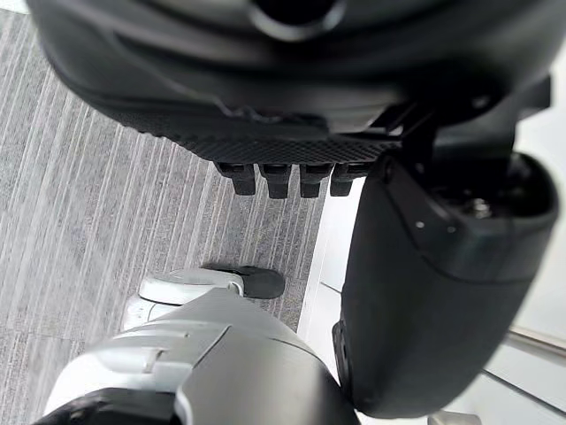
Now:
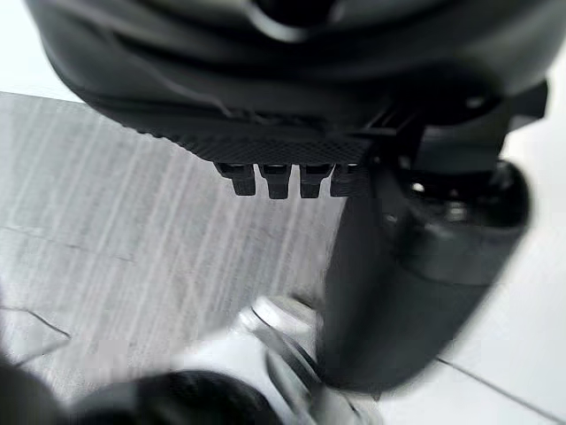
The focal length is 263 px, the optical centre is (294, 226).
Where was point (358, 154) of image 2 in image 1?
on the gripper
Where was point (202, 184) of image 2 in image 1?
[92, 115]
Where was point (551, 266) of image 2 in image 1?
hidden
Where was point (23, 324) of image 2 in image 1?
out of view
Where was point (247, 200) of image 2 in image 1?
[155, 139]
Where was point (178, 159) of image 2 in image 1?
[56, 80]
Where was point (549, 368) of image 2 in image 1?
hidden
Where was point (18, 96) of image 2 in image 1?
out of view
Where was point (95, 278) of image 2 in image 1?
out of view
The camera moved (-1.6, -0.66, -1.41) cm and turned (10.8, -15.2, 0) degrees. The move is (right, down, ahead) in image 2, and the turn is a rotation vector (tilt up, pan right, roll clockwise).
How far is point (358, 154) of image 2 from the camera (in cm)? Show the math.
Match in image 1: it moves with the camera, so can't triangulate
Depth ≈ 6.9 cm
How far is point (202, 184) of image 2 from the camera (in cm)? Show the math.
Match in image 1: (92, 115)
Lens distortion: small
Without the rotation = (92, 115) rotated by (-10.8, 15.2, 0) degrees = (193, 181)
Disparity in x = 193 − 202 = -9 px, too small to triangulate
Depth ≈ 68.7 cm
